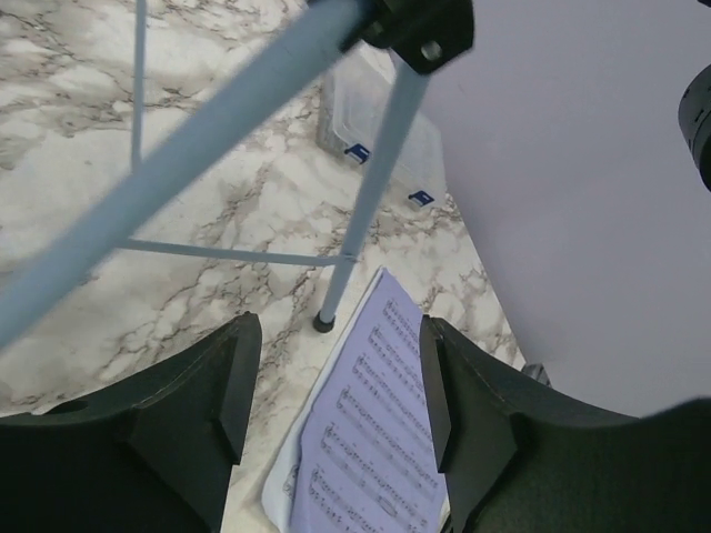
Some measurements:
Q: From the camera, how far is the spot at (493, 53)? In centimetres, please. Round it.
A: Estimated at 65cm.
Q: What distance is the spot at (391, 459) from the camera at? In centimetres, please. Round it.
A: About 44cm from the camera.
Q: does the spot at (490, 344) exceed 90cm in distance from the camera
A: no
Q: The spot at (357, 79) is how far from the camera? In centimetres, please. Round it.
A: It's 56cm away.
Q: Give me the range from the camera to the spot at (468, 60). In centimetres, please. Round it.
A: It's about 67cm away.
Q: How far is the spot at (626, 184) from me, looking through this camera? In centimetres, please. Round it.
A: Depth: 61cm.
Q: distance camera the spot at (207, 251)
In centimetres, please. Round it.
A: Its depth is about 35cm.
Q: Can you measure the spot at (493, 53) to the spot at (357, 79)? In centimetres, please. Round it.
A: approx 24cm
